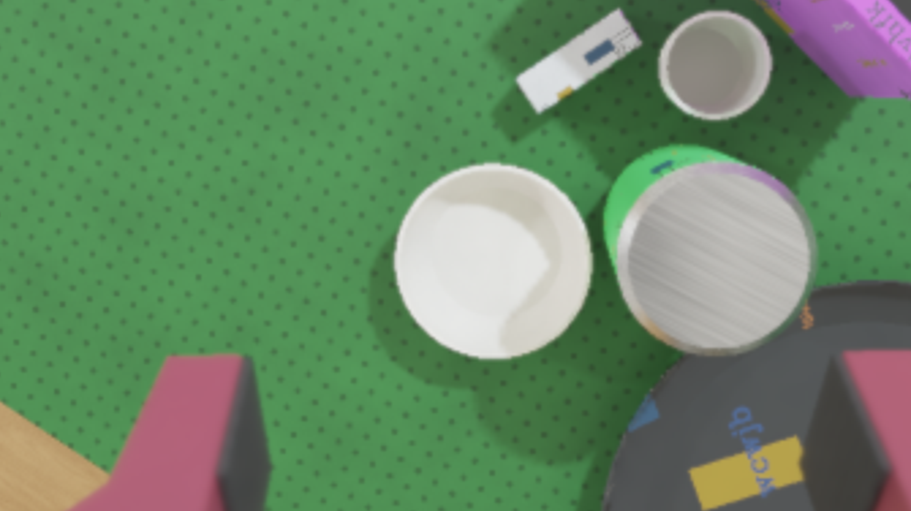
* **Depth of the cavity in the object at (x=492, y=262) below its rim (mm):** 26 mm
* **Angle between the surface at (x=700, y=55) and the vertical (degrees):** 90°
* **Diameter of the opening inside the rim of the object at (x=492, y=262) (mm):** 86 mm
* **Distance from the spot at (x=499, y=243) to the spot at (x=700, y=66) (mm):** 126 mm
